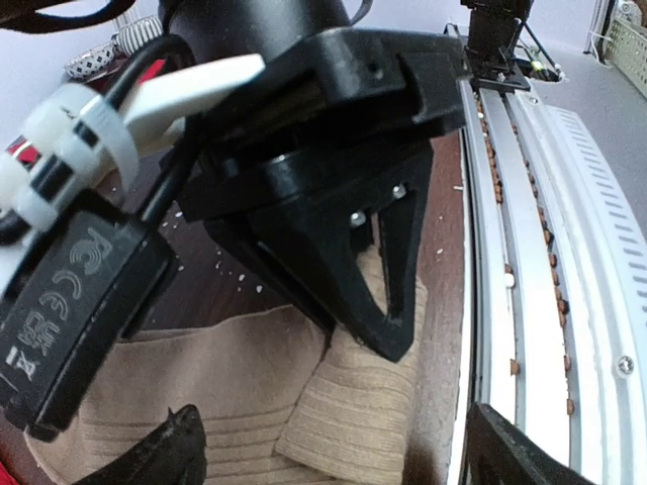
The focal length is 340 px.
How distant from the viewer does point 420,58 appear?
0.063 m

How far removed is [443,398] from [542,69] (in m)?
0.444

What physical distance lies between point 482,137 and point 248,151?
0.234 meters

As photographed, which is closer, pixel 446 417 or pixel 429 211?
pixel 446 417

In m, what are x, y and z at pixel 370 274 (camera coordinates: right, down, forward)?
(0.014, 0.008, 0.126)

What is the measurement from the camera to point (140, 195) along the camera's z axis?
0.235 m

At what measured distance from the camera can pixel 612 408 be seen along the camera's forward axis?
0.361ft

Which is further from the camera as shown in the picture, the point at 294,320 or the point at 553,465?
the point at 294,320

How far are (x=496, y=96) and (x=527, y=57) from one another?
0.156 metres

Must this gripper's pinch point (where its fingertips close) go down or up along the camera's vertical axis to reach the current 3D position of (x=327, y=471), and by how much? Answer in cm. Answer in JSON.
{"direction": "down", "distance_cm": 2.1}

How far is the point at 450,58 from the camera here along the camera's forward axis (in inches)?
2.91

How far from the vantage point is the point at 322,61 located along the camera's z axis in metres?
0.051

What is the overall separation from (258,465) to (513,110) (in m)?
0.348

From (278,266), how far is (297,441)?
0.063m

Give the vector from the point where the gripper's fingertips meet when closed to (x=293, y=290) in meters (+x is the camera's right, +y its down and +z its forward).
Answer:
(-0.014, -0.040, 0.017)

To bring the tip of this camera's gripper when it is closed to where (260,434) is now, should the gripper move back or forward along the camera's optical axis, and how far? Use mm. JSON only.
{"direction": "forward", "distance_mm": 33}

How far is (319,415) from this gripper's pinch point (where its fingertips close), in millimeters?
17

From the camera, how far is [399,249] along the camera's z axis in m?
0.118

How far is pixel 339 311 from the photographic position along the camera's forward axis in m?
0.101

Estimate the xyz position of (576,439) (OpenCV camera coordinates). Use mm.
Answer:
(107, 82, 108)

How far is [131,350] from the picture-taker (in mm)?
153

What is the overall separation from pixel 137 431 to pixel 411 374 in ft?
0.416

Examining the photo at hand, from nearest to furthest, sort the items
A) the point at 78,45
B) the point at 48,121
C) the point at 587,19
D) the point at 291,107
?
the point at 48,121 → the point at 291,107 → the point at 587,19 → the point at 78,45

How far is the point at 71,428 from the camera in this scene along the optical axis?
0.124 metres

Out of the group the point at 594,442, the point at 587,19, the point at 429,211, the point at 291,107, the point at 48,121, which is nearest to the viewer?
the point at 48,121

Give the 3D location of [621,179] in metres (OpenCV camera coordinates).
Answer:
(0.239, -0.061, 0.208)

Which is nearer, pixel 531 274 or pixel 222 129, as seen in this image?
pixel 222 129
